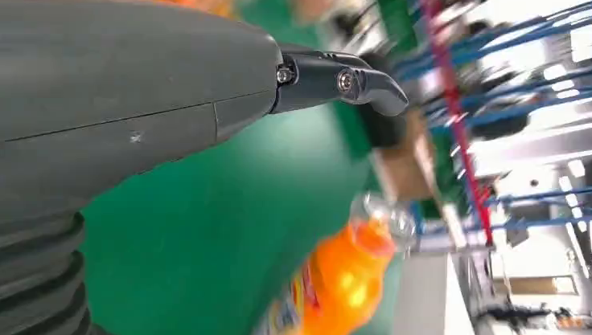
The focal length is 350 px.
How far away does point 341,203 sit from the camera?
0.673 m

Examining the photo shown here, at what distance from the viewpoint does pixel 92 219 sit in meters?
0.304

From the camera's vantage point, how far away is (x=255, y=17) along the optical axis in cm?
52.3

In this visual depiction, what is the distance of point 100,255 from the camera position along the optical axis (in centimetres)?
30.5

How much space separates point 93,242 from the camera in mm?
302

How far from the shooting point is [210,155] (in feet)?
1.378

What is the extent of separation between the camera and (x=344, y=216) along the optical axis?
0.674 metres

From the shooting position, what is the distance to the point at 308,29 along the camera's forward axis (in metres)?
0.650
